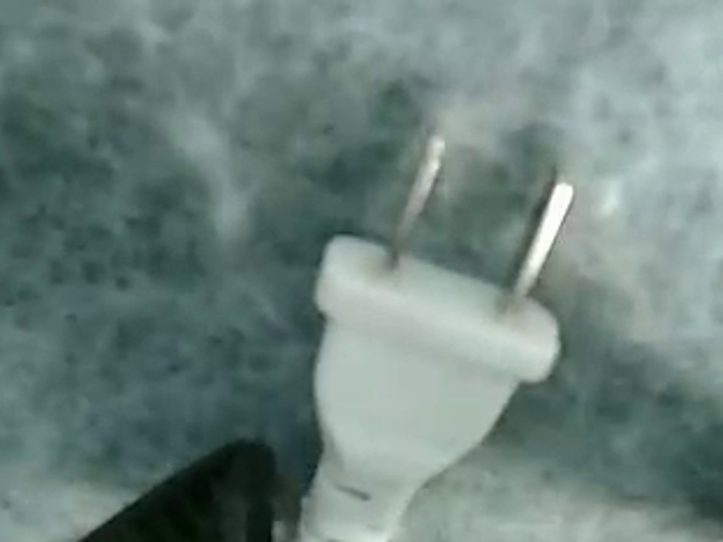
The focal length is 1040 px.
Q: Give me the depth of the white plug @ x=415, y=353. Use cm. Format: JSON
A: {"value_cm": 11.2}
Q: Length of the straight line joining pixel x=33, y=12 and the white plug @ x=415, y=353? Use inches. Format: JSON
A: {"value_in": 2.1}
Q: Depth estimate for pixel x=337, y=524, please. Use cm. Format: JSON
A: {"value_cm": 12.1}
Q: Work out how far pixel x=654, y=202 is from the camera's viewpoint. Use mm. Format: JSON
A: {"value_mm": 111}
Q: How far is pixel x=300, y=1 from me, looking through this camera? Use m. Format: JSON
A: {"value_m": 0.107}
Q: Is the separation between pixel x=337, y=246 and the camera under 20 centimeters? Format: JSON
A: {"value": true}
